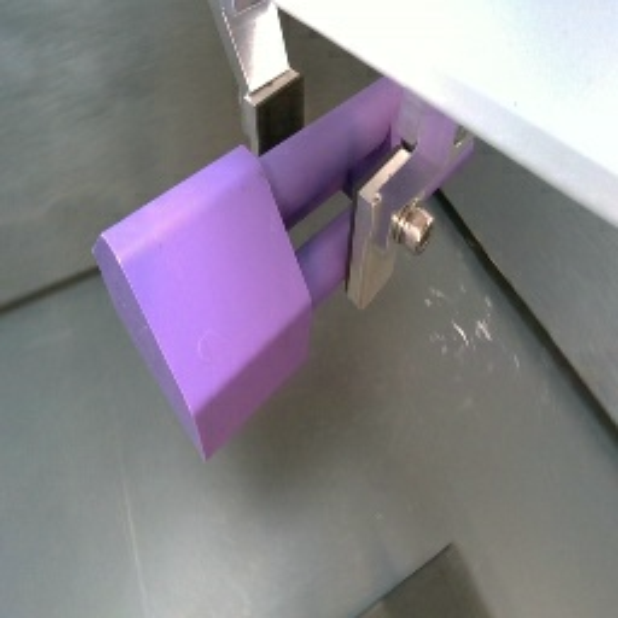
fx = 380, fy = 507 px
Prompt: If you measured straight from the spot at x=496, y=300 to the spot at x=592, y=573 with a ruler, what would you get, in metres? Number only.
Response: 0.123

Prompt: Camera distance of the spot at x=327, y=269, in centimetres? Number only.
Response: 12.3

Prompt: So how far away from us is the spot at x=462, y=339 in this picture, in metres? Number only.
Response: 0.239

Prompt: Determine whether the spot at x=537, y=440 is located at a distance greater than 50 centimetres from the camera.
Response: No

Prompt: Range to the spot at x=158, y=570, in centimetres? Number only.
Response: 18.2

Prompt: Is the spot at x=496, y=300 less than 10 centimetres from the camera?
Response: No

